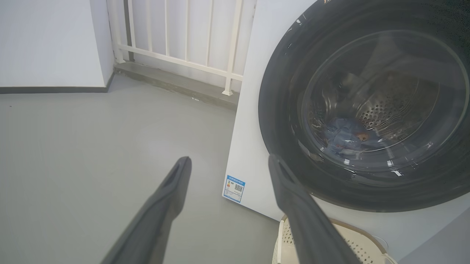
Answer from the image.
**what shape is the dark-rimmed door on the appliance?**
the door is round.

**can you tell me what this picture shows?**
a gripper's two dark fingers reach toward a white front-loading washing machine with something inside, next to a light-coloured basket and a white railing.

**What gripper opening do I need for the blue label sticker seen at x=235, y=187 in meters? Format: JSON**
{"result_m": 0.065}

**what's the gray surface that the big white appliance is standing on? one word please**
floor

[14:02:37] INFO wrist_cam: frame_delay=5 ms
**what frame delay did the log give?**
the log gave a frame delay of 5 ms.

